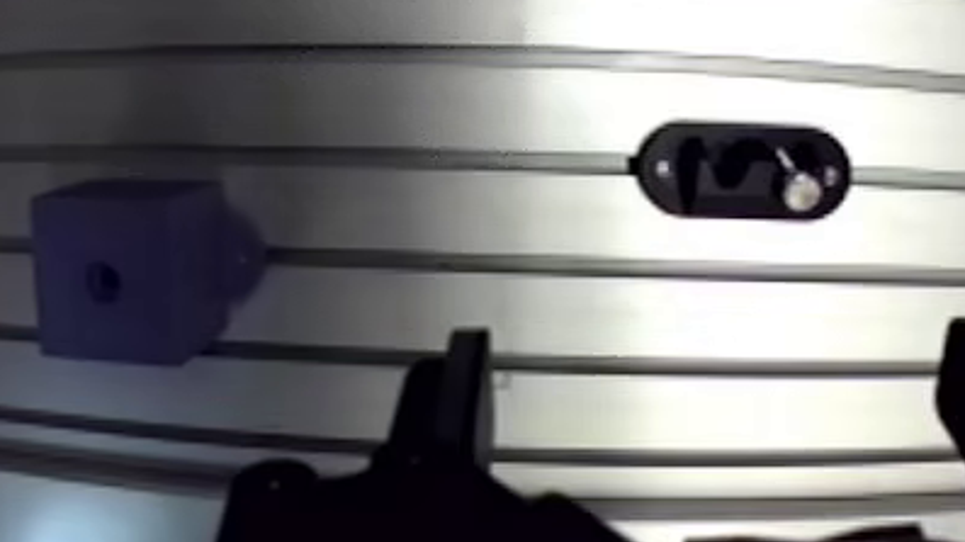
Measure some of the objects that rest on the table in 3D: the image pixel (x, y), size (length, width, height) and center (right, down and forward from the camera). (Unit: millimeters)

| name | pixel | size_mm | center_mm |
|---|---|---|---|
| purple cube block | [127, 271] | [84, 78, 71] | [-163, -5, 428] |

